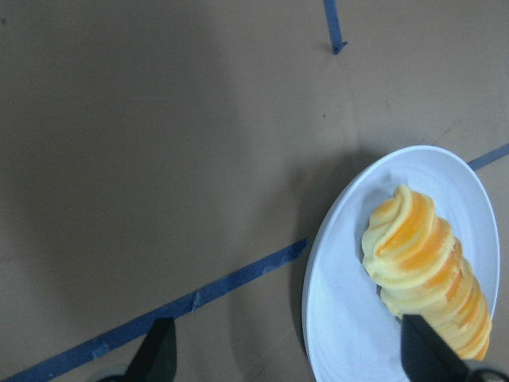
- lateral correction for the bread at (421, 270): right
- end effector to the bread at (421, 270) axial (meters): 0.07
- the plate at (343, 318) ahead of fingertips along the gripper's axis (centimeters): 9
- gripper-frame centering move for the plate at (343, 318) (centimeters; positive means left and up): -5, -4
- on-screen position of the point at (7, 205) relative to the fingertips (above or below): above
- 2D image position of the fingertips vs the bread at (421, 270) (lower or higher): lower
